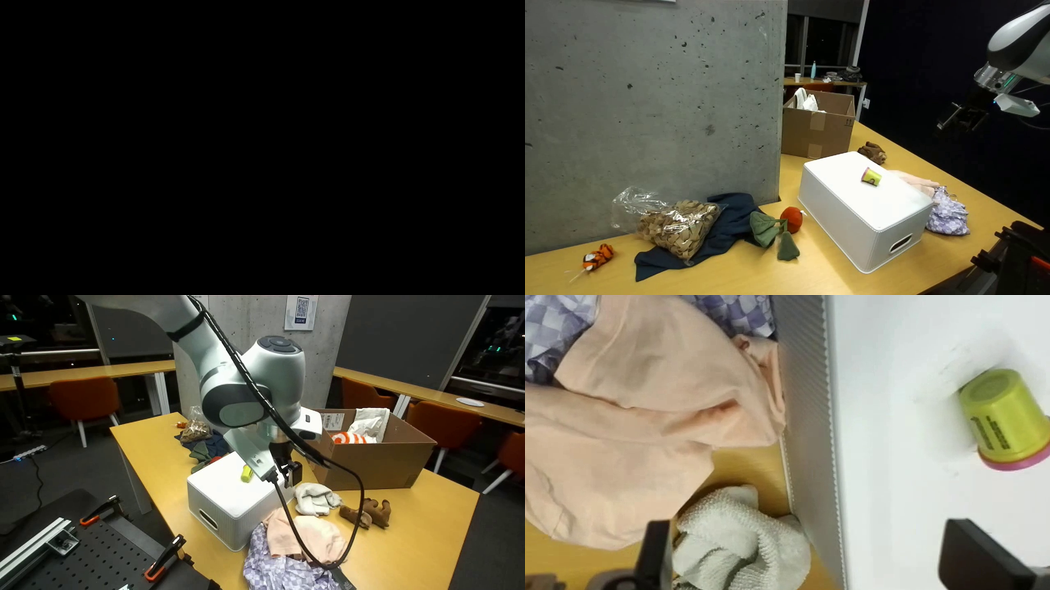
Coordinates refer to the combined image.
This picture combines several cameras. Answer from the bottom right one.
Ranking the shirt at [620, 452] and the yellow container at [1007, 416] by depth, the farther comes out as the shirt.
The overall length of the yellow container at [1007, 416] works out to 6.8 centimeters.
